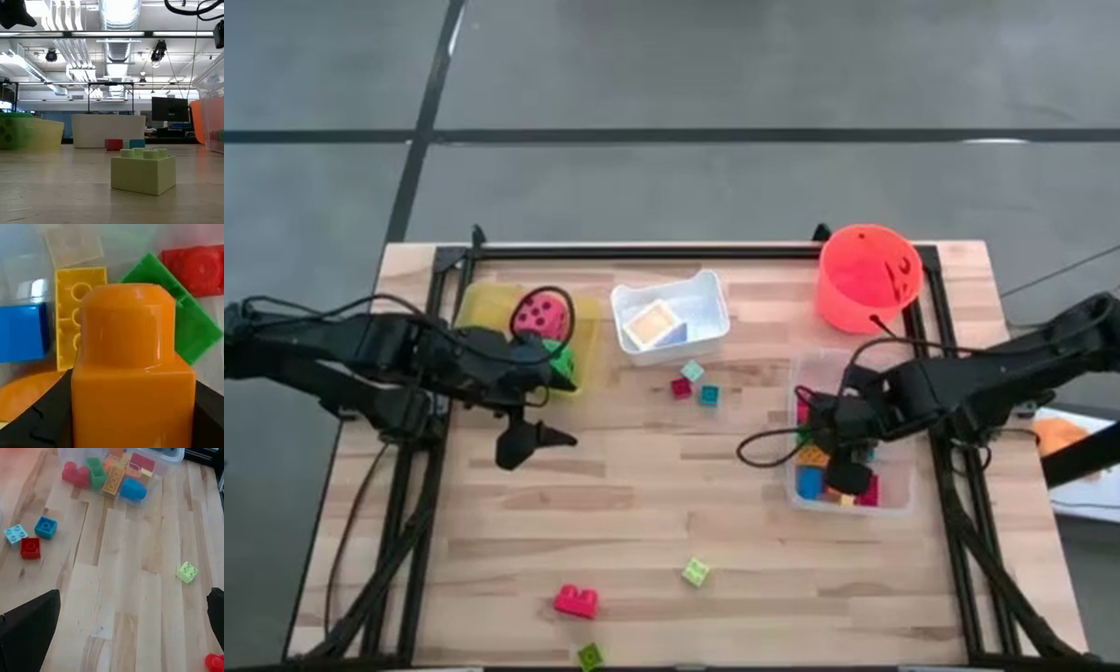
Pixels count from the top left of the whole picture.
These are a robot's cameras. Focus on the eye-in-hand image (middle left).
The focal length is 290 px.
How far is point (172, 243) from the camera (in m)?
0.194
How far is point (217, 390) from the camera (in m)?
0.208
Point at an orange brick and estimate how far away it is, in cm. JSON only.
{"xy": [127, 382], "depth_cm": 7.2}
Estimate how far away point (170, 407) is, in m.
0.073
